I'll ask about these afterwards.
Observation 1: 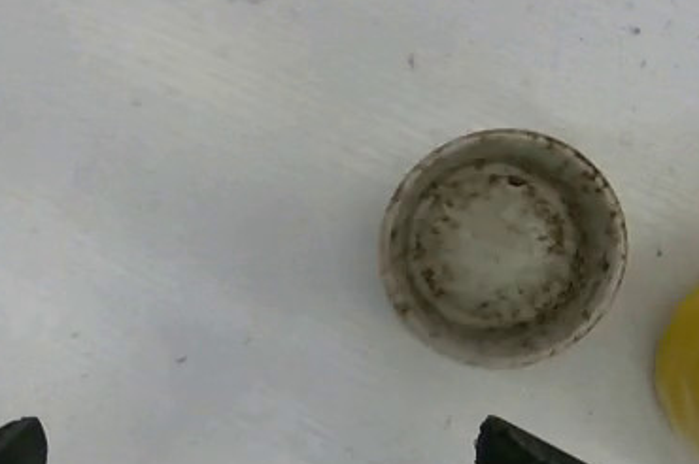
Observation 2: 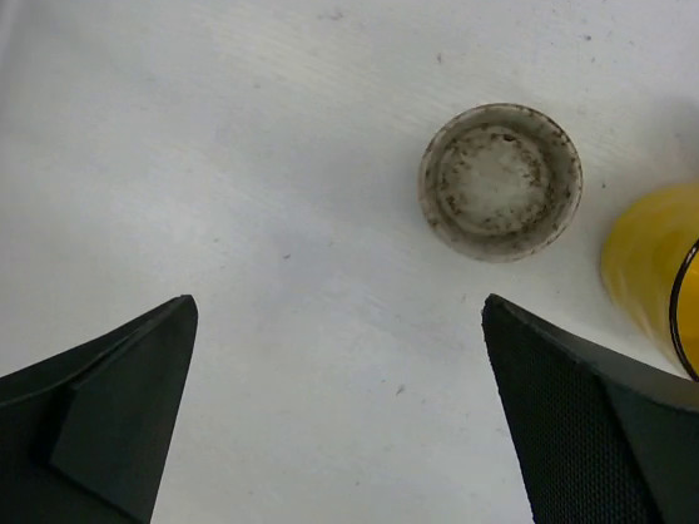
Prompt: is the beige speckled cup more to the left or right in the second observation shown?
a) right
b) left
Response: a) right

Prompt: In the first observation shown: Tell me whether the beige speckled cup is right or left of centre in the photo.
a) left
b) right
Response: b) right

